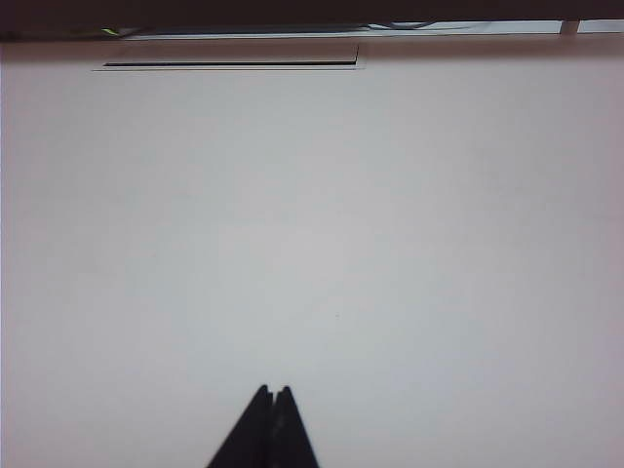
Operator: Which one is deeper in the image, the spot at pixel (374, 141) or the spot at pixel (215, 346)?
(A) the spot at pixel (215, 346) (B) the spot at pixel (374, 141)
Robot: B
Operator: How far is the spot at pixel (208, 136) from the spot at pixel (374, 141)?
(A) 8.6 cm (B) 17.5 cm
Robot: B
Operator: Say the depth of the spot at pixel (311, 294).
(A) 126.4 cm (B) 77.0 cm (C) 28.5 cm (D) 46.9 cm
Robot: C
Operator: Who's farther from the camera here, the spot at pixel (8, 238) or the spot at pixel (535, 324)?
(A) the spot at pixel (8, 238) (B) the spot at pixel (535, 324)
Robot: A
